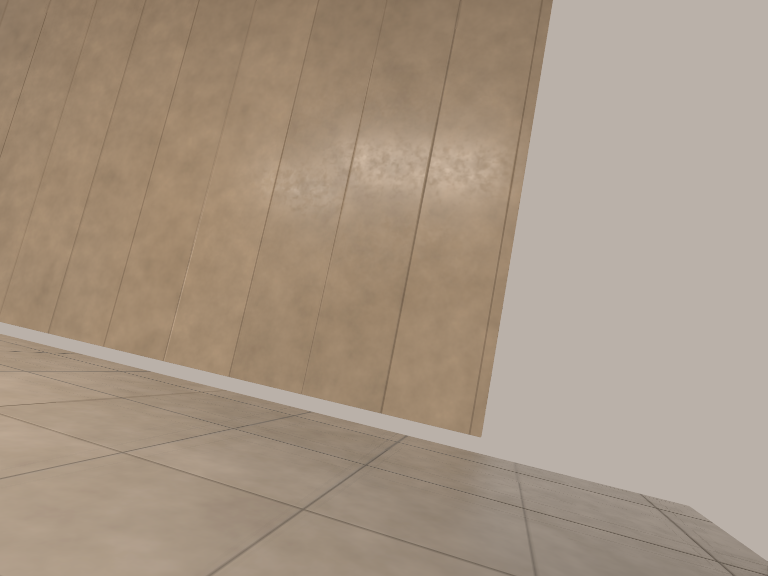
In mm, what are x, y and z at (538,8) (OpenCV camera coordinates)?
(753, -1363, 2220)

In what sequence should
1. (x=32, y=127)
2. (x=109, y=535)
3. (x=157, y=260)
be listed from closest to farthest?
(x=109, y=535)
(x=157, y=260)
(x=32, y=127)

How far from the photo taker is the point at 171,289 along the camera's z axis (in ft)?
8.029

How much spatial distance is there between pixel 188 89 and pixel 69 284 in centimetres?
132.2

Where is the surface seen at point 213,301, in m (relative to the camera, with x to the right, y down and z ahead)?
(-0.889, 0.070, 2.372)

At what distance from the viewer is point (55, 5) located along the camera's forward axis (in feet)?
10.065

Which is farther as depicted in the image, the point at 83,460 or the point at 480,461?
the point at 480,461

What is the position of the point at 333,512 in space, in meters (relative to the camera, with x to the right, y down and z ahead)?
(-0.086, 0.384, 0.778)

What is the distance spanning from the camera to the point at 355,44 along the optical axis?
2.437 metres

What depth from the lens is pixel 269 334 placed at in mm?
2262

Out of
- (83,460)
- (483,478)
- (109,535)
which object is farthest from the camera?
(483,478)

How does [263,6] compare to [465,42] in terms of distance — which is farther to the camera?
[263,6]

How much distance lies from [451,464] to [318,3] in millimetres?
2496

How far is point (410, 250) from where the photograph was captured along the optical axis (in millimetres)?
2161

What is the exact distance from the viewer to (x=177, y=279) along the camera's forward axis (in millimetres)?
2449

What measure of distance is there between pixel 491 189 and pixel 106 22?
2.721m

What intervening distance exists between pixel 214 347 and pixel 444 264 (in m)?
1.236

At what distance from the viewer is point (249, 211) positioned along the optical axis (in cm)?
241.5

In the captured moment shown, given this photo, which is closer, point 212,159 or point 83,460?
point 83,460

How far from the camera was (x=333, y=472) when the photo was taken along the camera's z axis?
39.78 inches

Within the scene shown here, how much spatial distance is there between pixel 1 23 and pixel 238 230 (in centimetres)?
255.5

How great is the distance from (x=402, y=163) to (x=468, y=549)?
1.836 meters

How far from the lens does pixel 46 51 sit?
3010 mm
